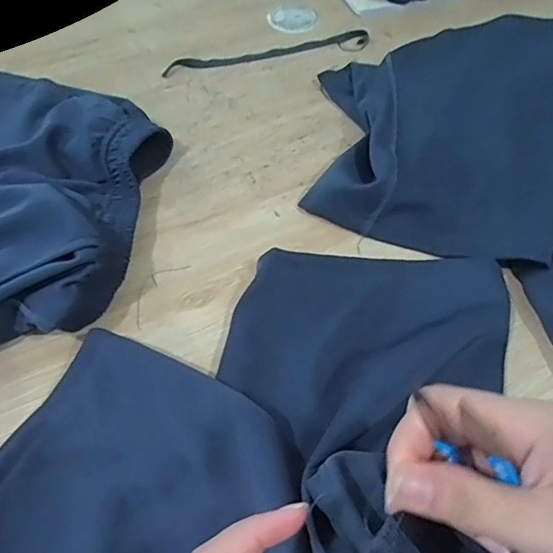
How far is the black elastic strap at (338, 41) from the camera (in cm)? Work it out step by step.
Edges: (166, 67), (369, 38)
Real size ≈ 24.7 cm
Apparent size = √((369 − 166)² + (67 − 38)²) = 205 px
Focal length ≈ 510 px
Distance = focal length × real size ÷ apparent size = 510 × 24.7 ÷ 205 = 61.4 cm
